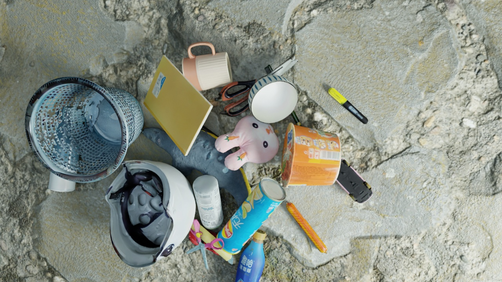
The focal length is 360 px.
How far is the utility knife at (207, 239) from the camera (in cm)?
90.2
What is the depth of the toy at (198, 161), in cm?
88.9
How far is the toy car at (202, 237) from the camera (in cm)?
92.9
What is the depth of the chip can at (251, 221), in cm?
85.3
